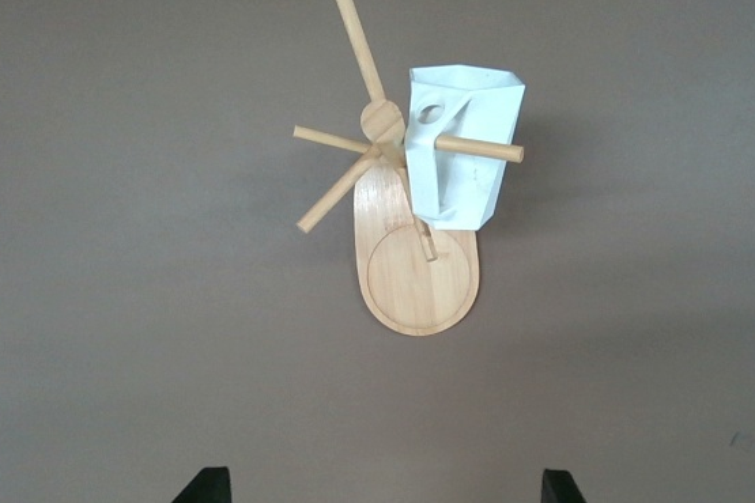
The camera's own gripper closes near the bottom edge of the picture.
Forward gap along the approach axis between gripper tips and the rack at <415, 276> (cm)? Digits only.
44.6
Tool tip moves 12 cm along its heading. Still short of the cup at <472, 108> afterwards?
Yes
Which way, and how far, should the hand shift sideways to be centered on the rack at <415, 276> (cm)? Digits only. Use signs: + is right.
0.5
State whether the cup at <472, 108> appears left or right of the gripper.
right
